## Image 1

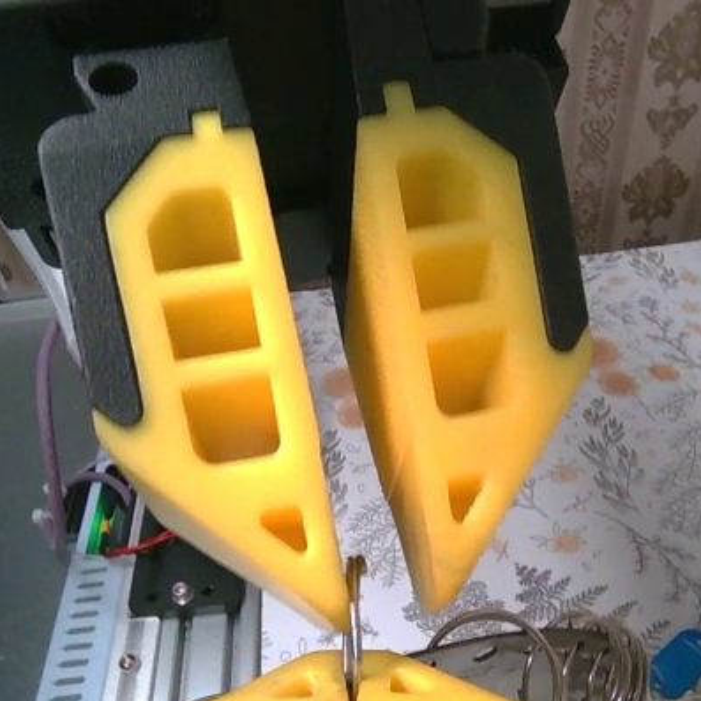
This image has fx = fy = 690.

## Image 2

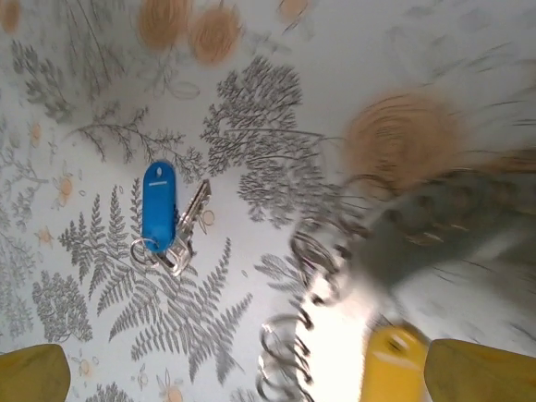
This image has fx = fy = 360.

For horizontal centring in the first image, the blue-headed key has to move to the left.
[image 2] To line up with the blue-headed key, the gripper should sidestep left.
